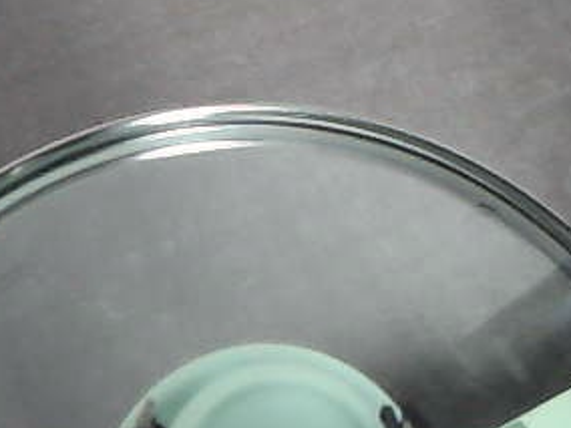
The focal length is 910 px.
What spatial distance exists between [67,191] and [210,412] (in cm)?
7.4

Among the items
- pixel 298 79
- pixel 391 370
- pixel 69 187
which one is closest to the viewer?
pixel 69 187

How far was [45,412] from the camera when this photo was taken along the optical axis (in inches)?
16.93

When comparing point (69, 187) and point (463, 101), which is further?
point (463, 101)

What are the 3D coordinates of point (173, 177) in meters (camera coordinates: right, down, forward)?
(-0.058, -0.019, 0.475)

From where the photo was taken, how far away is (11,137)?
49.1 centimetres

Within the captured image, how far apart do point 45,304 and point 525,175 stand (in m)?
0.265

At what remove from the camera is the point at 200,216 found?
0.474 m

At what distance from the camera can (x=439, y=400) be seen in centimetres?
43.9

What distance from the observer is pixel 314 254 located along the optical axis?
467 mm

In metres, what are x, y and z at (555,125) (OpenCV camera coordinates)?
(0.153, -0.050, 0.520)

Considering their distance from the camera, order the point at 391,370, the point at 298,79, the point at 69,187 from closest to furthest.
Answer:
the point at 69,187 < the point at 391,370 < the point at 298,79

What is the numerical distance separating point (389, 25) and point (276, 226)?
0.503 ft

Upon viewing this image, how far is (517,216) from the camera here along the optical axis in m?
0.171

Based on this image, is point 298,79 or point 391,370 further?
point 298,79

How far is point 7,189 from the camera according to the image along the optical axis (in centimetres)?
16.3

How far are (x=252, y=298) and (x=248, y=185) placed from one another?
0.063m

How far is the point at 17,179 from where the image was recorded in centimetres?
16.4

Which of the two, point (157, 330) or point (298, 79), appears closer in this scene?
point (157, 330)

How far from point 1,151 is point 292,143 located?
1.131 ft

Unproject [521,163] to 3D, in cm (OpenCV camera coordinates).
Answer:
(13.1, -2.8, 50.8)

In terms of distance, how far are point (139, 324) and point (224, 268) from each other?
0.166 ft

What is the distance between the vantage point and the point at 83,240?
0.462 metres
